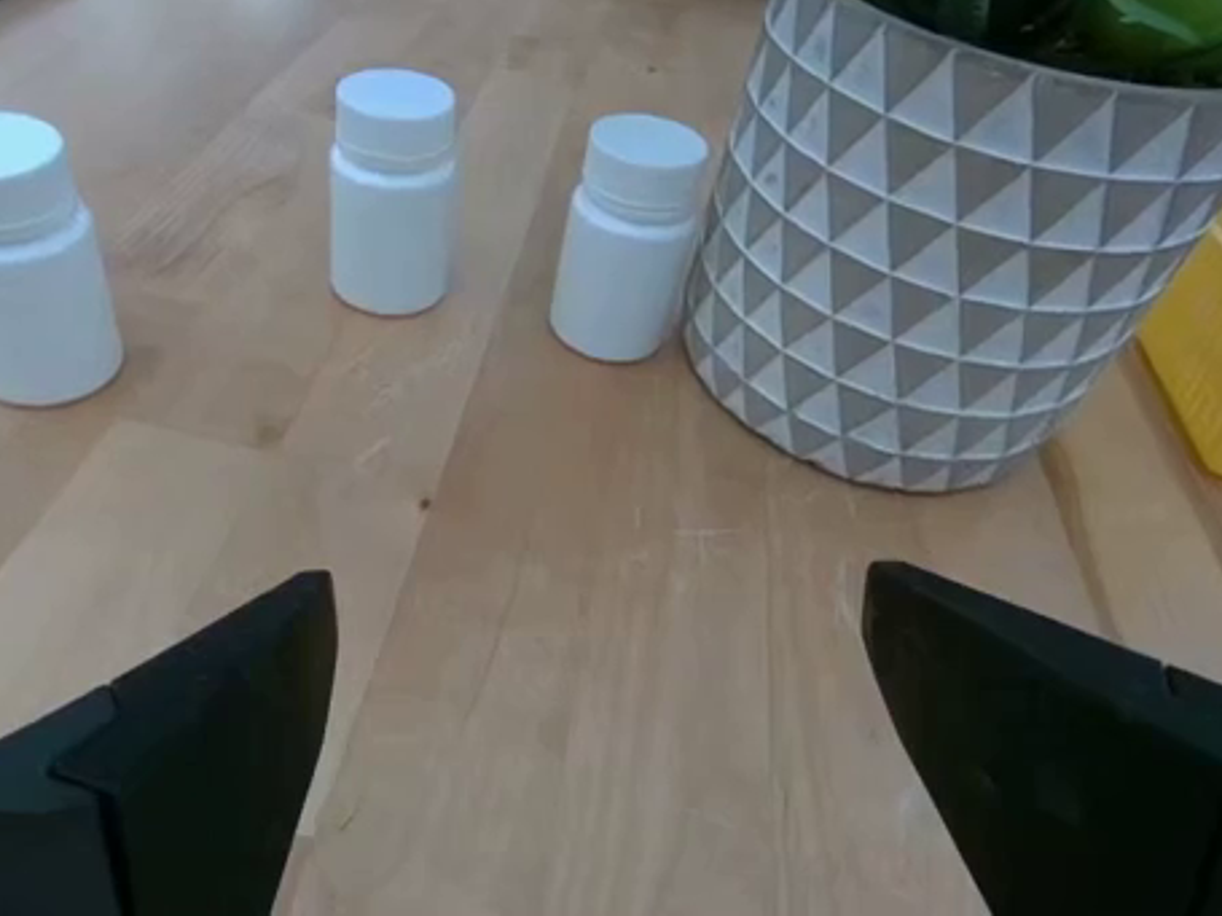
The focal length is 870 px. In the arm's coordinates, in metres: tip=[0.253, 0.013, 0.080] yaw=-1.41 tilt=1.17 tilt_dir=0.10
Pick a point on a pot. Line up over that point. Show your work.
Pot: at (938, 245)
Spot straight below the gripper: (497, 872)
Error right in the picture ≈ 0.094 m
Error up in the picture ≈ 0.119 m
Picture right, in the arm's axes = (cos(yaw), sin(yaw)) = (cos(-1.41), sin(-1.41)) = (0.160, -0.987)
Picture up, in the arm's axes = (-sin(yaw), cos(yaw)) = (0.987, 0.160)
Move = error right × picture right + error up × picture up = 0.094 × (0.160, -0.987) + 0.119 × (0.987, 0.160) = (0.132, -0.074) m
Goal = tip + move = (0.253, 0.013) + (0.132, -0.074) = (0.385, -0.061) m
Distance to move = √(0.132² + (-0.074)²) = 0.151 m
Lined up before the move (within 0.02 m)? 0.151 ≥ 0.02, so no
